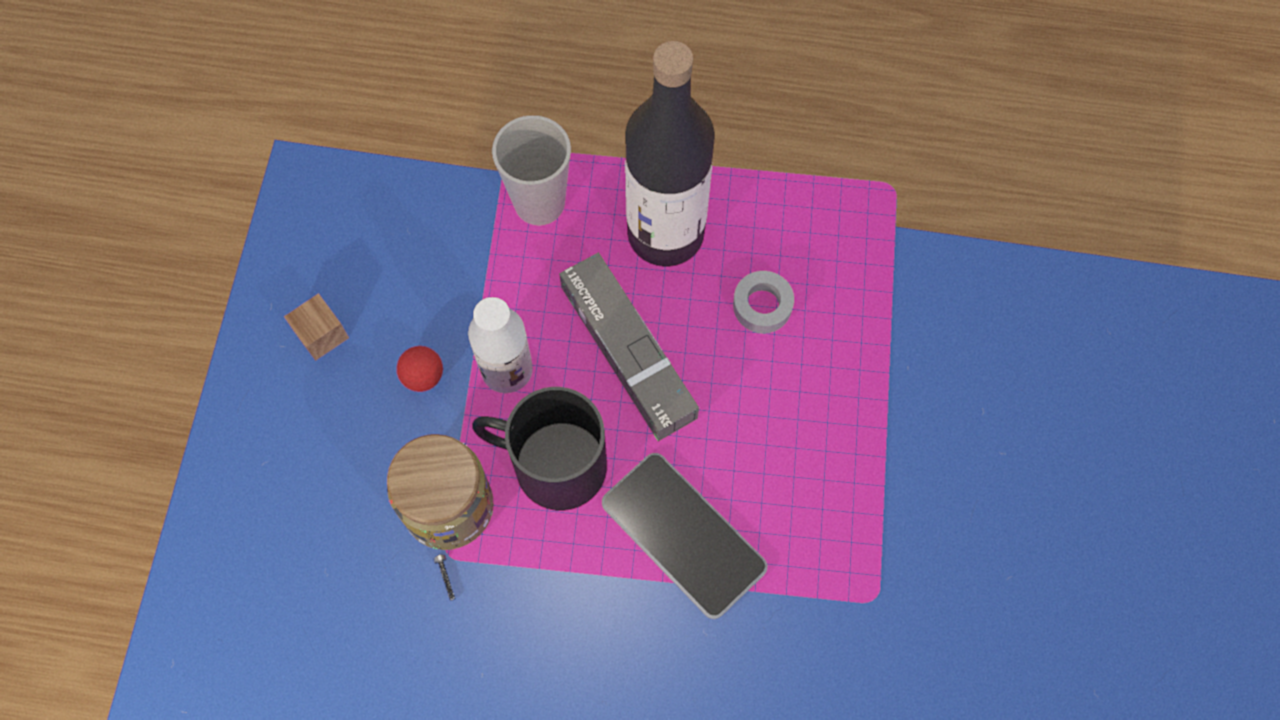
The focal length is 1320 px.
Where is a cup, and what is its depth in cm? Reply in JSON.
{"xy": [531, 161], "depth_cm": 127.0}
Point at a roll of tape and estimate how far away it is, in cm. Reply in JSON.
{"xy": [768, 285], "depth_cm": 125.0}
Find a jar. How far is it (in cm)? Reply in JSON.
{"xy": [440, 491], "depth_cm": 109.2}
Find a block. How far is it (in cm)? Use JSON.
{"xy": [316, 327], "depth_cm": 121.2}
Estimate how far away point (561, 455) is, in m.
1.202
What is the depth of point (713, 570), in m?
1.161
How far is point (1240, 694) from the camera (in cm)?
113.4
